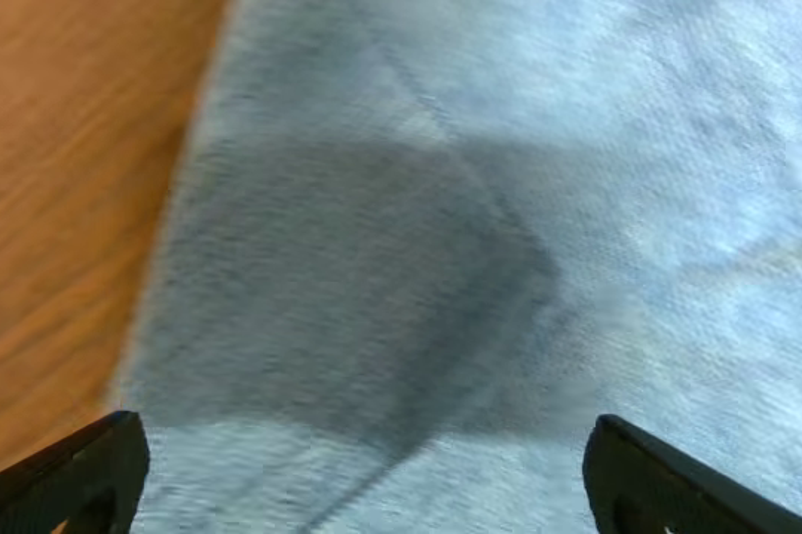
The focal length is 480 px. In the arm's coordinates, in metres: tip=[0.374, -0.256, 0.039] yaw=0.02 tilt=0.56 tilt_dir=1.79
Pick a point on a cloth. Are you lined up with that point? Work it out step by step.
Cloth: pixel (495, 249)
Spot straight below the gripper: (377, 395)
Offset right in the picture ≈ 0.034 m
Offset up in the picture ≈ 0.043 m
Picture right, in the arm's axes = (cos(yaw), sin(yaw)) = (cos(0.02), sin(0.02)) = (1.000, 0.020)
Picture up, in the arm's axes = (-sin(yaw), cos(yaw)) = (-0.020, 1.000)
Move = offset right × picture right + offset up × picture up = 0.034 × (1.000, 0.020) + 0.043 × (-0.020, 1.000) = (0.033, 0.044) m
Goal = tip + move = (0.374, -0.256) + (0.033, 0.044) = (0.407, -0.212) m
Length of the move = √(0.033² + 0.044²) = 0.055 m
Lined up (within 0.02 m)? 0.055 ≥ 0.02, so no
